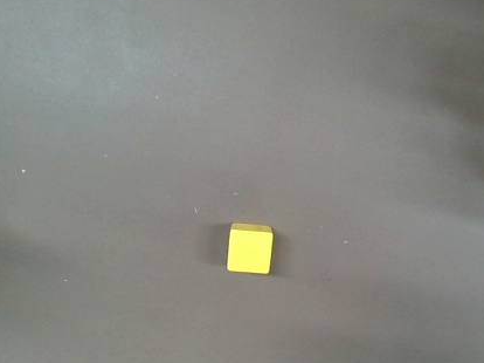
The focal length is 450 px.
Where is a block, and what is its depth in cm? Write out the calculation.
Pixel: (250, 240)
Edges: (228, 246), (271, 250)
Span in the image = √((271 - 228)² + (250 - 246)²) = 43 px
Actual span ≈ 5.0 cm
Depth = focal length × actual span / span in the image = 450 × 5.0 / 43 = 52.3 cm
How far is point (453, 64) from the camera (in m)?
0.532
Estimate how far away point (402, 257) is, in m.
0.576
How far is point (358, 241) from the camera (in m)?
0.573
